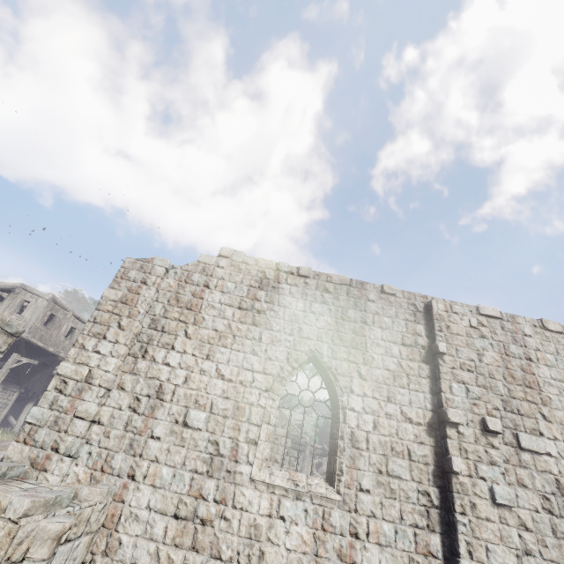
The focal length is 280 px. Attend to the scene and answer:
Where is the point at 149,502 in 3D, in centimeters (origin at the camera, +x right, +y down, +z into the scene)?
(-284, 473, 605)

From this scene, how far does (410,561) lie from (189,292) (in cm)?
825

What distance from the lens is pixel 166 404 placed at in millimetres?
7035

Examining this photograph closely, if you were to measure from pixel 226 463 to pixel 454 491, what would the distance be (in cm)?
515

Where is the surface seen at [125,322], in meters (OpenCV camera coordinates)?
(-4.25, 1.11, 7.67)

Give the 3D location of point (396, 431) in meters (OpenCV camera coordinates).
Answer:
(2.89, 3.78, 7.13)

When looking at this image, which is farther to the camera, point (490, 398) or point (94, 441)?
point (490, 398)

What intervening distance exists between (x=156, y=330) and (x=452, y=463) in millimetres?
8091

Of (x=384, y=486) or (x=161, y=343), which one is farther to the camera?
(x=161, y=343)

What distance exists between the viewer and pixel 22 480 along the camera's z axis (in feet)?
18.4

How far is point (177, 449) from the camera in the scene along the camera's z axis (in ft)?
21.6

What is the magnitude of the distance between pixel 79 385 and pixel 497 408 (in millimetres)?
10732

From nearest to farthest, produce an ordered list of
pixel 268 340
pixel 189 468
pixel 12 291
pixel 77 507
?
pixel 77 507
pixel 189 468
pixel 268 340
pixel 12 291

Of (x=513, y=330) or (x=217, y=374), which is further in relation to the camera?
(x=513, y=330)

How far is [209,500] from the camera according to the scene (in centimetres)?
617

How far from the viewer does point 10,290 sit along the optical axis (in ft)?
62.1

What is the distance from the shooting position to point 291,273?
9.38m

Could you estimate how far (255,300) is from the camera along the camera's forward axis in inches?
344

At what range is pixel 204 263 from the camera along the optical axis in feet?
30.4

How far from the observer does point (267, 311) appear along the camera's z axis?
8578 mm

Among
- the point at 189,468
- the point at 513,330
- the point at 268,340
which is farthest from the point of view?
the point at 513,330

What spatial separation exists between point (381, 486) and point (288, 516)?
221 cm

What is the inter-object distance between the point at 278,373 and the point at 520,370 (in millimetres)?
7058
